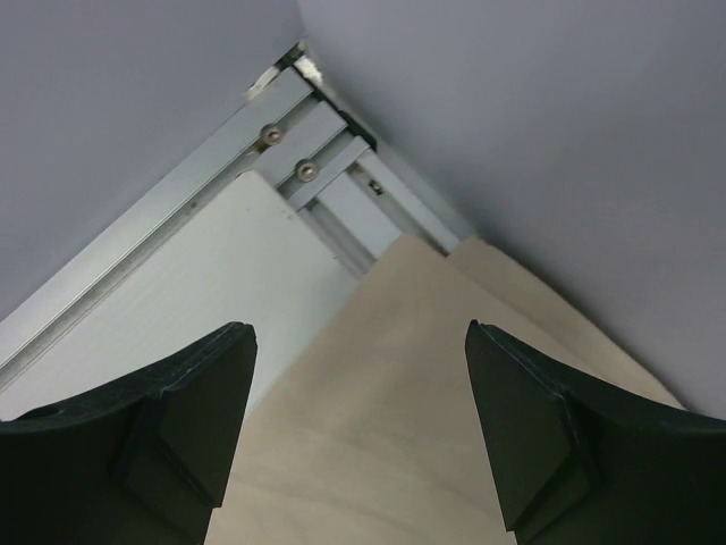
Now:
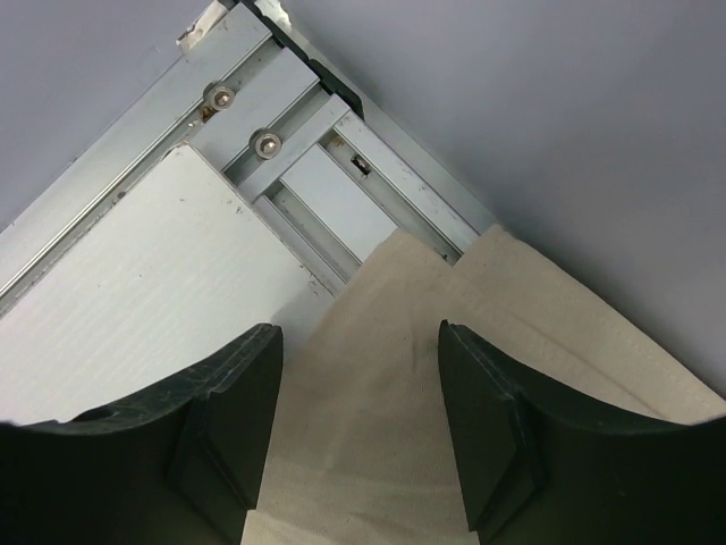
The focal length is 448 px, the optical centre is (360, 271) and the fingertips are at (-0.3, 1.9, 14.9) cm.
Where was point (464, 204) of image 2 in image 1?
[449, 218]
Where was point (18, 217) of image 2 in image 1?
[114, 222]
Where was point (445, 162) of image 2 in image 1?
[436, 187]
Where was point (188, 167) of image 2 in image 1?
[254, 185]
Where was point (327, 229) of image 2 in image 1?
[351, 234]
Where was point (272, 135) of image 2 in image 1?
[311, 164]
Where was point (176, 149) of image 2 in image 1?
[245, 172]
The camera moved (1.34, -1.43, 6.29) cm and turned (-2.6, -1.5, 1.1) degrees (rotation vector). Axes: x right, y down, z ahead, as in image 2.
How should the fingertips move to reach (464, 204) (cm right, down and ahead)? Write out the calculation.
Same point in image 1: (449, 218)
Lens distortion: small
Corrected for the turn = (449, 218) rotated by (2.6, 1.5, -1.1) degrees = (461, 195)
Parallax in y = 195 - 204 = -9 px, too small to triangulate
Estimated depth ≈ 17.6 cm
Right of the camera = (x - centre x) × depth / focal length = (464 - 360) × 17.6 / 448 = 4.1 cm
Down from the camera = (y - centre y) × depth / focal length = (204 - 271) × 17.6 / 448 = -2.6 cm
Offset = (right, down, depth) - fingertips = (4.1, -2.6, 17.6) - (-0.3, 1.9, 14.9) = (4.4, -4.5, 2.7) cm
Between the fingers? no
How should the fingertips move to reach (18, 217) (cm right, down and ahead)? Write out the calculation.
Same point in image 1: (114, 222)
Lens distortion: small
Corrected for the turn = (114, 222) rotated by (2.6, 1.5, -1.1) degrees = (127, 207)
Parallax in x = 127 - 18 = 109 px
Pixels from centre = 127 - 360 = -233 px
Depth = (focal length × move right - pixels from centre × move ahead) / parallax = (448 × 1.34 - (-233) × 6.29) / 109 = (600.32 - (-1465.57)) / 109 = 2065.89 / 109 = 19.0 cm
Right of the camera ≈ -14.7 cm
Down from the camera ≈ -2.3 cm
Offset = (right, down, depth) - fingertips = (-14.7, -2.3, 19.0) - (-0.3, 1.9, 14.9) = (-14.4, -4.2, 4.1) cm
Between the fingers? no
